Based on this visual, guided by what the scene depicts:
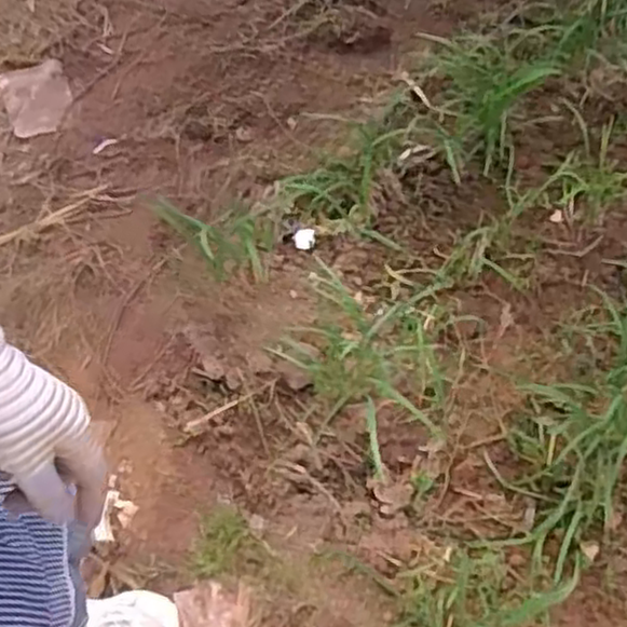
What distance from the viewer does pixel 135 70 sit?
5.469ft

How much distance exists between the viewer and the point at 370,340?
1312mm

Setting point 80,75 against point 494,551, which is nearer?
point 494,551

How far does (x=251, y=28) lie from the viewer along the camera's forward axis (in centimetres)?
166.6

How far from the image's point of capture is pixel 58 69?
168.0cm

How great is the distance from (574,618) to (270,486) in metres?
0.50

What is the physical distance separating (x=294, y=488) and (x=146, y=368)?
0.36 m

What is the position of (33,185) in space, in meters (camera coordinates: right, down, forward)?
(-0.556, -0.255, 1.551)

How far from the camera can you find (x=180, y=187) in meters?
1.57

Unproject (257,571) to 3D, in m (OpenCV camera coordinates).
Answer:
(-0.085, 0.390, 1.171)

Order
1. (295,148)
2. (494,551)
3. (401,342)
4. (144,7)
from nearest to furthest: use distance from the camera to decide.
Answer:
(494,551) → (401,342) → (295,148) → (144,7)

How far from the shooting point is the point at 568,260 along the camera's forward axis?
144.2 cm

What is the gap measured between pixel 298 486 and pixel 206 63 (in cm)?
92.9

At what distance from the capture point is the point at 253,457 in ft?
4.15

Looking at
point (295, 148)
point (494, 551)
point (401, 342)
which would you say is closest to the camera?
point (494, 551)

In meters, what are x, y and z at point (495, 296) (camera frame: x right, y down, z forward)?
(0.329, -0.031, 1.417)

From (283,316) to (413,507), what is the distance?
372 mm

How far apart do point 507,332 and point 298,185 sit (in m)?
0.47

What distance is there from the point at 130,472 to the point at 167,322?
27.1 cm

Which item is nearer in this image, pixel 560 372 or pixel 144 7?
pixel 560 372

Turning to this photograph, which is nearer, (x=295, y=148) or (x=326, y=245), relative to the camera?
(x=326, y=245)

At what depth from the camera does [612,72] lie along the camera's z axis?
1533mm

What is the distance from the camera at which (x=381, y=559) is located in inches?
46.30
